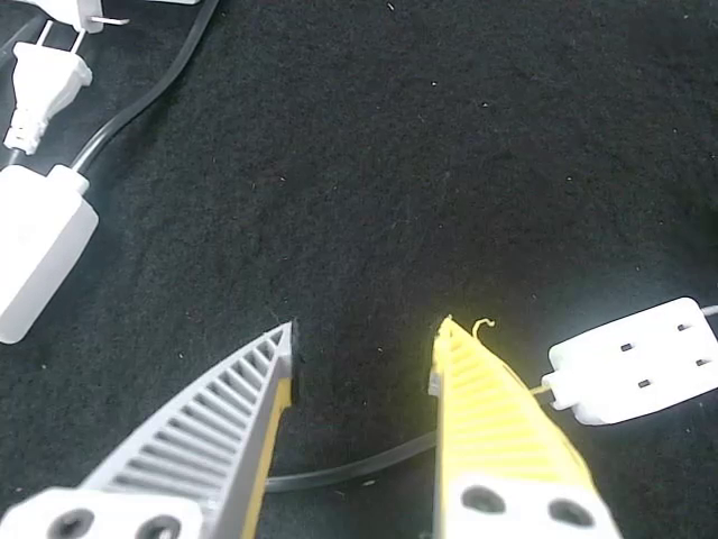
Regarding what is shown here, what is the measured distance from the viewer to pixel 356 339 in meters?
0.170

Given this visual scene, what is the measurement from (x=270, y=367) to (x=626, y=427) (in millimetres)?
124

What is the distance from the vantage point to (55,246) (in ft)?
0.506

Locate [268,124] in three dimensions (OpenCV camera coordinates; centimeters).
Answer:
(-3.0, -5.3, 19.8)

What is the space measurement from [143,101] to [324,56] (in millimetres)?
76

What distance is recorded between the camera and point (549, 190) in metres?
0.200

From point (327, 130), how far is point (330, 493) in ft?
0.424

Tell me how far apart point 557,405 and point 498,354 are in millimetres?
23

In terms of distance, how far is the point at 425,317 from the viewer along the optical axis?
0.175m

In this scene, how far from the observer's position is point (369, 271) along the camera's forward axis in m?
0.180

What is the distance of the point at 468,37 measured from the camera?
0.745 ft

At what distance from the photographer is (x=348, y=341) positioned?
0.556ft

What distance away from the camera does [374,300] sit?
0.176 meters

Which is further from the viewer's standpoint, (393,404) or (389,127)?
(389,127)

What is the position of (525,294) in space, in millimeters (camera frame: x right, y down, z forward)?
(64, 12, 182)

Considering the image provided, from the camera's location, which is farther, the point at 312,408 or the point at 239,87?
the point at 239,87

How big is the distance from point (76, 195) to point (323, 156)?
0.281 ft

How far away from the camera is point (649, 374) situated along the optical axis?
15.7 cm

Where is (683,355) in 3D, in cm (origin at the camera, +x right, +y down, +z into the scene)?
(10.5, 2.9, 15.9)

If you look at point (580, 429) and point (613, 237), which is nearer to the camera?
point (580, 429)
